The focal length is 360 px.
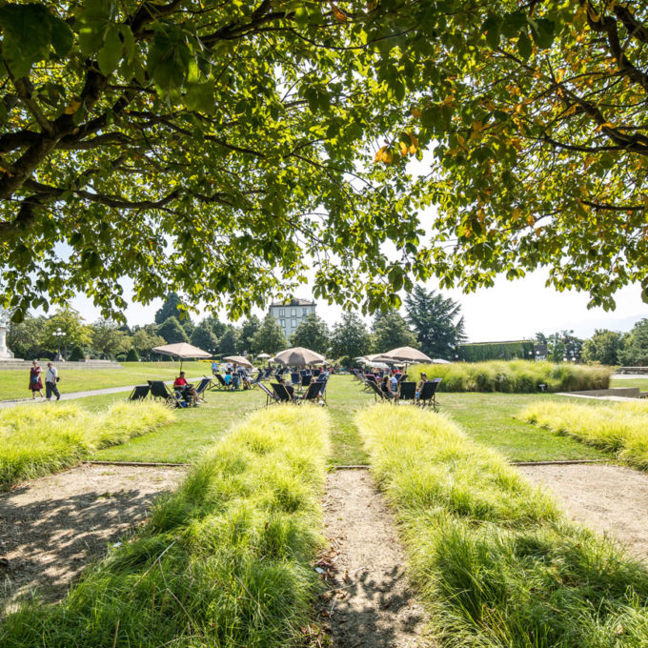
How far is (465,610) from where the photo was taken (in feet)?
8.48

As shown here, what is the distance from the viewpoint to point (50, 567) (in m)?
3.45

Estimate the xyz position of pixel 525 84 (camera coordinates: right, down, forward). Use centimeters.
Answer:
(246, -292, 445)

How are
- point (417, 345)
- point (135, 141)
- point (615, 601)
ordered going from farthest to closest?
point (417, 345) → point (135, 141) → point (615, 601)

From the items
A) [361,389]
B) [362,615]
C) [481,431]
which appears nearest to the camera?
[362,615]

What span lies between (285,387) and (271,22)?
1149 centimetres

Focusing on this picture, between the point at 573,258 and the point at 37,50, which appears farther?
the point at 573,258

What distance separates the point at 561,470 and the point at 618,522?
2.32m

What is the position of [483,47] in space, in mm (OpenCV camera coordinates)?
(1482, -2570, 3385)

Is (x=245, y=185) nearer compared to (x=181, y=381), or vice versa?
(x=245, y=185)

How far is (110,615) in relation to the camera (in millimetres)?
2305

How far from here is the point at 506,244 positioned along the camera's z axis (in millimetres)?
5816

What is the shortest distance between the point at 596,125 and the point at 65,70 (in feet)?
25.3

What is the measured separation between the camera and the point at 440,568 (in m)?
3.02

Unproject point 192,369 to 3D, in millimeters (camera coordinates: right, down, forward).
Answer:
(-16175, 5547, 44688)

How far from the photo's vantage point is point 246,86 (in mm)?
4668

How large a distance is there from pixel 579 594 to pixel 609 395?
20.0 meters

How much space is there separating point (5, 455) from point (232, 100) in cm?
634

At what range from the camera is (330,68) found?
4.70 meters

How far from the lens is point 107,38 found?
1328 millimetres

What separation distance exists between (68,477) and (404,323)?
171ft

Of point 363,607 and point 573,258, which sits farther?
point 573,258

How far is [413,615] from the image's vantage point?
2887 mm
